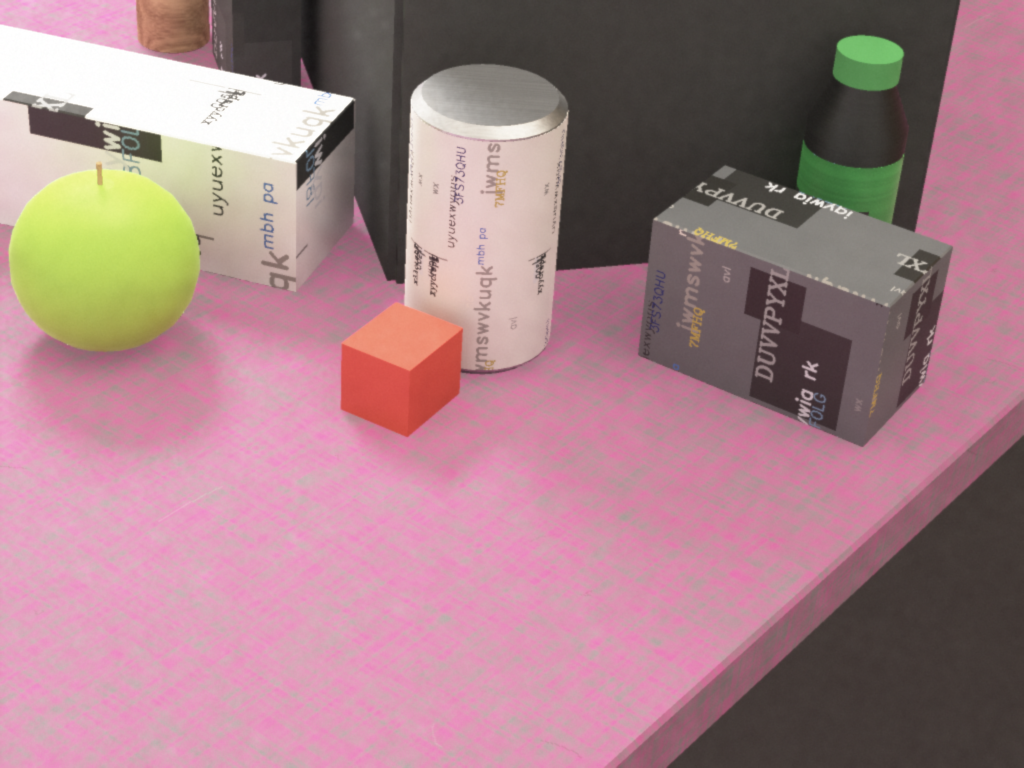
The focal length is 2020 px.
What depth would a depth sensor at the camera report for the can at pixel [486, 209]? Measure in millimetres.
840
Camera distance of the block at pixel [401, 369]? Measure in millimetres.
833
From the camera, how far is the box at pixel [792, 302]? Measure in millimetres.
849
In this picture, how far from the camera is the surface at [417, 34]? Measure in millimetres.
880
How far does the surface at [417, 34] sit from the surface at [626, 108]? Measure in millimetres.
108
Could you figure out which of the surface at [725, 715] and the surface at [962, 472] is farther away?
surface at [725, 715]
